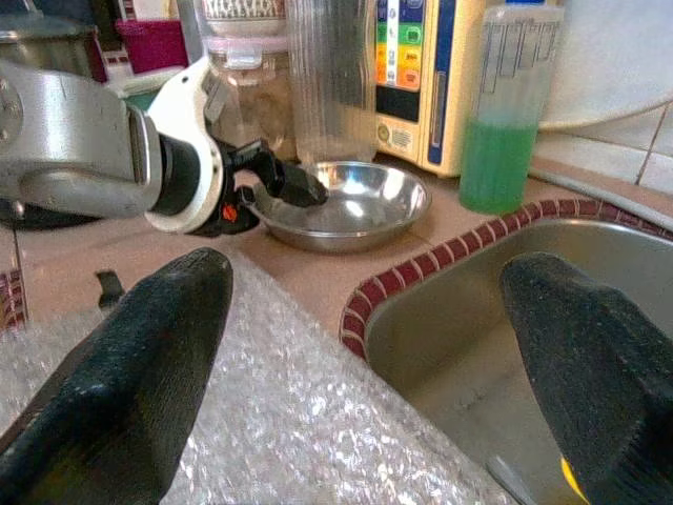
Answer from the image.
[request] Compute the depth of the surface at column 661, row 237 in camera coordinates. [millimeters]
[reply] About 369mm from the camera.
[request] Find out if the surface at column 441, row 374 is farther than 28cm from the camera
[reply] yes
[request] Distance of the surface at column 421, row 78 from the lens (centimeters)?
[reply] It's about 40.6cm away.
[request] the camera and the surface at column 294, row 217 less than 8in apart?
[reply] no
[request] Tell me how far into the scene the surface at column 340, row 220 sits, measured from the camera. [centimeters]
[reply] Roughly 39.8cm from the viewpoint.
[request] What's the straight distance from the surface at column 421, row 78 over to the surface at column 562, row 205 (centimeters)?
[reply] approx 18.7cm
